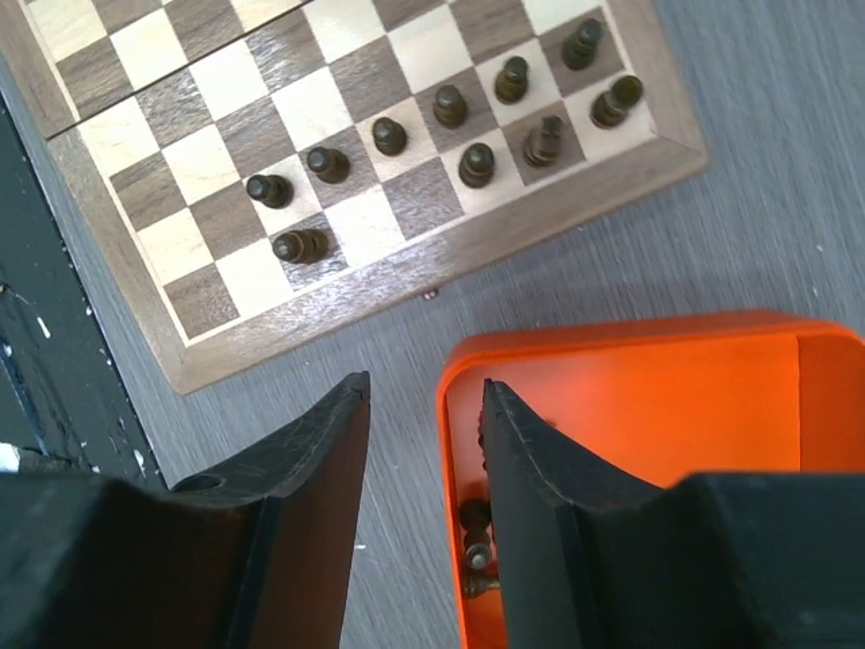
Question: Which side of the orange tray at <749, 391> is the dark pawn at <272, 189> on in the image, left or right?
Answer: left

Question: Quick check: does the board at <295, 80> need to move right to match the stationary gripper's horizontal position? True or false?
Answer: true

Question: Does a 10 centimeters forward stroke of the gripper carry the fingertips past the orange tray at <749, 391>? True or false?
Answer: true

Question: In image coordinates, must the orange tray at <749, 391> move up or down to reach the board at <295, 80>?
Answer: up

